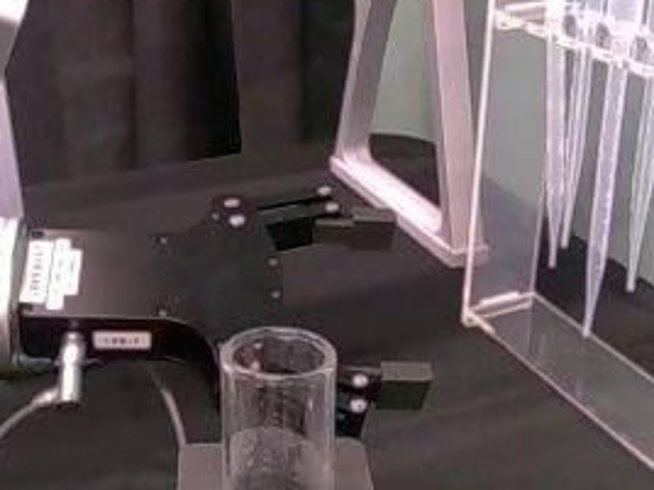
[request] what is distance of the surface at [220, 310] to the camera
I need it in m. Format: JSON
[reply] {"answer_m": 0.360}
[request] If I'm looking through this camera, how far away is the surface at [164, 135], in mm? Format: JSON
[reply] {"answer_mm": 1095}
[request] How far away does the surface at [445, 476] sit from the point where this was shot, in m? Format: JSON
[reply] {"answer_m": 0.477}
